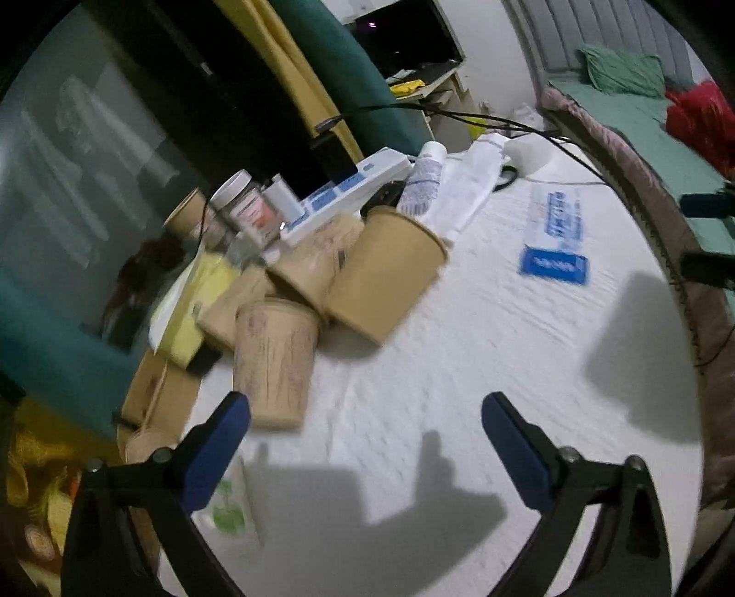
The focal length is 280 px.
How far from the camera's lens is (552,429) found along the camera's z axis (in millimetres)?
126

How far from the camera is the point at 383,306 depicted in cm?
19.1

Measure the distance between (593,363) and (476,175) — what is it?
0.701 ft

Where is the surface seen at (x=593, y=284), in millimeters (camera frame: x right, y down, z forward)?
(166, -21, 154)

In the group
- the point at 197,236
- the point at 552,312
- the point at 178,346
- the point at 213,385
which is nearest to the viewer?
the point at 552,312

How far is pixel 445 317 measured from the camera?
0.666 ft

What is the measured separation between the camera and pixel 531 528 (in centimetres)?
9.9

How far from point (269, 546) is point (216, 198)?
1.374 feet

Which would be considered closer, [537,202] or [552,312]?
[552,312]

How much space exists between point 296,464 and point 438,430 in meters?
0.112

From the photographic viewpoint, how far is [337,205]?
1.081 ft

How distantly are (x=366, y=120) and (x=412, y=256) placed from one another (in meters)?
0.746

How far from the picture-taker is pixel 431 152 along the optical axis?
289 mm

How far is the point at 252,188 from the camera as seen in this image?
35.3cm

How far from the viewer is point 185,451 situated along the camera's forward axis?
0.067 m

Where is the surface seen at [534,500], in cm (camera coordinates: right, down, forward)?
(5.3, 5.8, 6.1)

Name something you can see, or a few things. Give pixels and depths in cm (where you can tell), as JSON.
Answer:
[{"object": "bed", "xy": [642, 119]}, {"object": "plain cup", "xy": [383, 270], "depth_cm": 18.7}, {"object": "power strip", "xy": [348, 188], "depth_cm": 33.3}]
